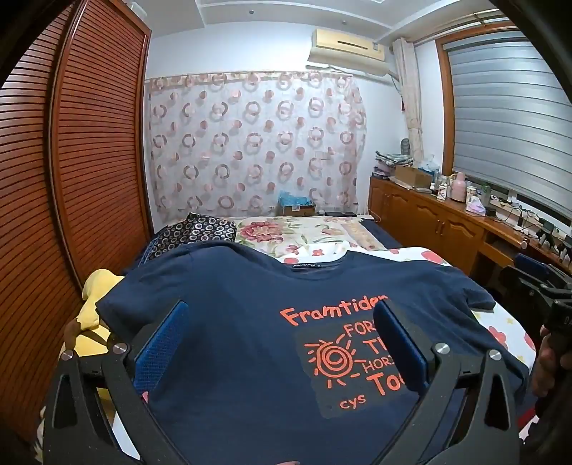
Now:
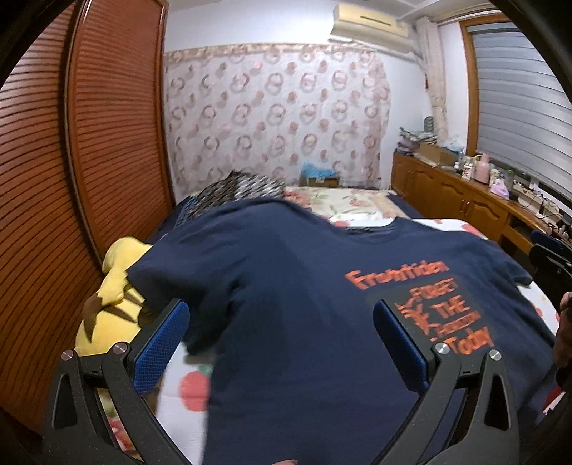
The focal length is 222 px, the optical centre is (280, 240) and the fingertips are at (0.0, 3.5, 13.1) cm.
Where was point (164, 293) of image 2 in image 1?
[124, 324]
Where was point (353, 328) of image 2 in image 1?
[276, 361]
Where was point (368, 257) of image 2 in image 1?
[306, 294]
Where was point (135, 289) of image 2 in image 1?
[102, 318]
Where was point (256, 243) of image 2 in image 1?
[197, 285]
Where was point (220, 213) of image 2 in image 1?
[173, 255]
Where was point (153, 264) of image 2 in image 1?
[116, 300]
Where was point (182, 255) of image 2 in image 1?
[139, 293]
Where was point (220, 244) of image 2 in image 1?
[168, 285]
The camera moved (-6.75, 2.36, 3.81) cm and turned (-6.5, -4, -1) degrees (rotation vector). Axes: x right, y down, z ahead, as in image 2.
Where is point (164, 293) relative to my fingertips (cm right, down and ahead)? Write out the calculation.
Same point in image 1: (124, 324)
Lens distortion: too large to triangulate
Estimated depth: about 21.4 cm
Right of the camera: about -12.7 cm
Down from the camera: about 5.8 cm
From the fingertips = (right, down, depth) - fingertips = (-12.7, 5.8, 21.4) - (0.0, 3.5, 13.1) = (-12.7, 2.3, 8.3) cm
Would closing now pinch that exact spot? no
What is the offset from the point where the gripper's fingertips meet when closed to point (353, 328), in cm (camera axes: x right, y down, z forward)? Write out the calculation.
Same point in image 1: (276, 361)
Lens distortion: too large to triangulate
Estimated depth: about 21.6 cm
Right of the camera: about 7.8 cm
Down from the camera: about 9.4 cm
From the fingertips = (right, down, depth) - fingertips = (7.8, 9.4, 21.6) - (0.0, 3.5, 13.1) = (7.8, 5.9, 8.5) cm
Would closing now pinch that exact spot? no
